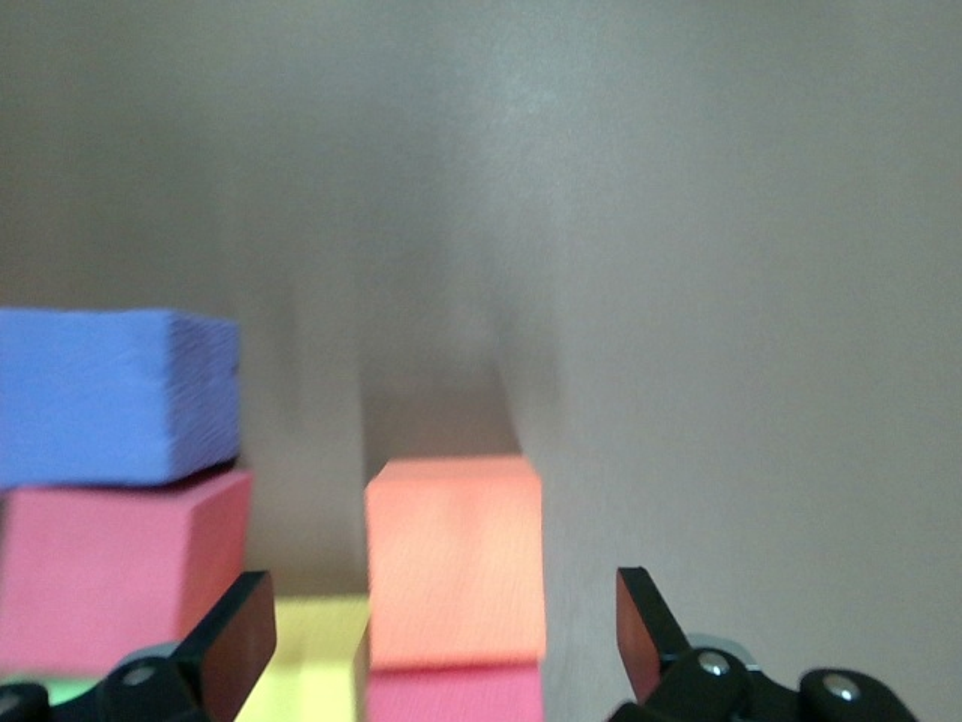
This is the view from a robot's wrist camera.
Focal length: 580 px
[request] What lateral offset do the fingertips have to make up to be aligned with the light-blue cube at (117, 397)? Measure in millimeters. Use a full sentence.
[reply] The lateral shift required before the jaws line up with the light-blue cube at (117, 397) is 111 mm to the left.
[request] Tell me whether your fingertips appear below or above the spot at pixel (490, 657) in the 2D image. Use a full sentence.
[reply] The fingertips appear above the spot at pixel (490, 657) in the 2D image.
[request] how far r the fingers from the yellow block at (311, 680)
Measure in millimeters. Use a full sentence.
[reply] The gap from the gripper tips to the yellow block at (311, 680) is around 68 mm.
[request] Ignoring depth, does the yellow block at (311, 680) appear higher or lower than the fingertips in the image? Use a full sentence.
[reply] The yellow block at (311, 680) is lower in the image.
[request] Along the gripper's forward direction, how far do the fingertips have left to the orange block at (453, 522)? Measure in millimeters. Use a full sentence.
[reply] Only counting the approach direction, the orange block at (453, 522) is forward of the fingertip plane by 24 mm.
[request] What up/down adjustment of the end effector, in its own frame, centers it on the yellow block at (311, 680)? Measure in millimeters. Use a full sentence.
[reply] In the gripper's frame, the vertical correction needed to align with the yellow block at (311, 680) is 46 mm down.
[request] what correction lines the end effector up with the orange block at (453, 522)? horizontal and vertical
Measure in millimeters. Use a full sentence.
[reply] To line the gripper up with the orange block at (453, 522), it should move 1 mm to the right and 6 mm up.
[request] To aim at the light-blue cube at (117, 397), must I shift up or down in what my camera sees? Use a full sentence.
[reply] For pointing at the light-blue cube at (117, 397), the required shift in the wrist image is up.
